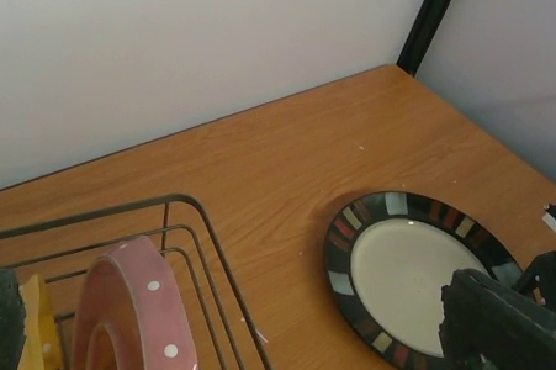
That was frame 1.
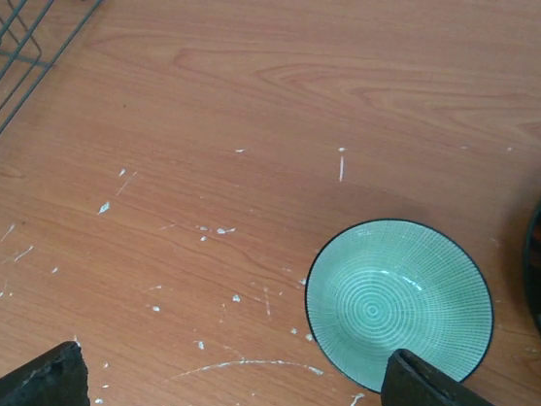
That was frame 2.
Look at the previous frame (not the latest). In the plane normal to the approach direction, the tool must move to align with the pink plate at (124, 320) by 6.3 cm to the left and 15.6 cm down.
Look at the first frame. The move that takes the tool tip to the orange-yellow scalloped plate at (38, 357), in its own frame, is 9.6 cm to the left, 13.5 cm down and 9.6 cm forward.
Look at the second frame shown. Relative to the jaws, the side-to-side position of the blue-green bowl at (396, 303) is 11.8 cm to the right.
